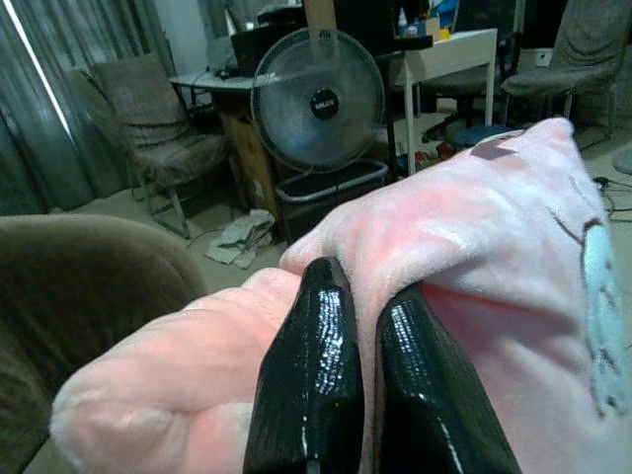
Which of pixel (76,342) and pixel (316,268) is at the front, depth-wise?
pixel (316,268)
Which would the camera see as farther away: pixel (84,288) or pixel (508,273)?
pixel (84,288)
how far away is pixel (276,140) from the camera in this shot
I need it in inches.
53.4 in
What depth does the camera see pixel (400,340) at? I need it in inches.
2.6 in
